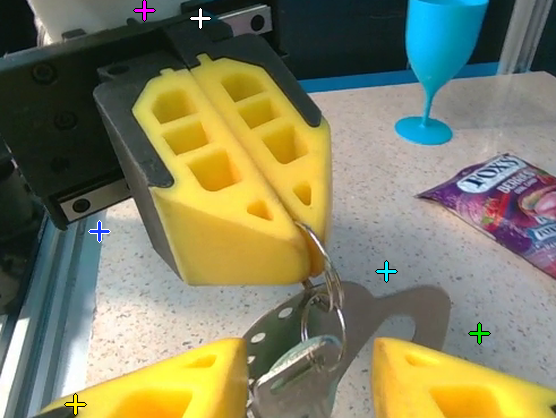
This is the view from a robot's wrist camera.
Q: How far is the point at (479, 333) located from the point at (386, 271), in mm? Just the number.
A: 88
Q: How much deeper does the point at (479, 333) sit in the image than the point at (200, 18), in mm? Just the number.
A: 189
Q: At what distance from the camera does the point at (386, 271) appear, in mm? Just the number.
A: 379
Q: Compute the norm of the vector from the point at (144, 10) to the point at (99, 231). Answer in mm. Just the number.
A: 332
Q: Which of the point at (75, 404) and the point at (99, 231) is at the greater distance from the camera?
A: point at (99, 231)
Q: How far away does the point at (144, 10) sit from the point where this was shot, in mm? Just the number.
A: 141
